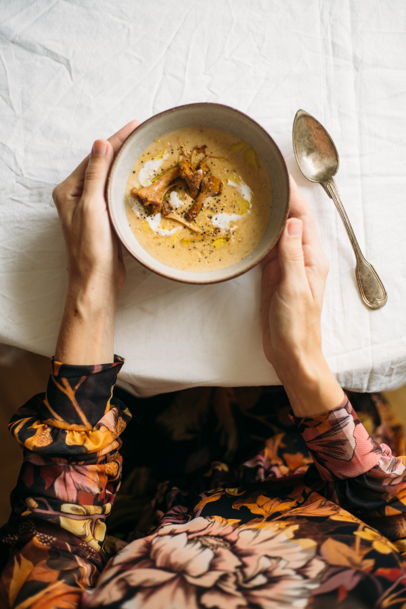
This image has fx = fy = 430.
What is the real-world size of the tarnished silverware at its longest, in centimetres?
Somewhere around 19.0 cm.
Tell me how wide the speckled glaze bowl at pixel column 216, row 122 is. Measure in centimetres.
It measures about 14.6 cm.
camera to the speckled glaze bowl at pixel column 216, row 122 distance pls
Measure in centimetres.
About 35.6 cm.
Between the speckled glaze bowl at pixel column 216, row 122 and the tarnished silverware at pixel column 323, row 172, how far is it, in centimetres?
The distance is about 10.6 cm.
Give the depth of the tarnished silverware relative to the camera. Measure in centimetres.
About 38.5 cm.
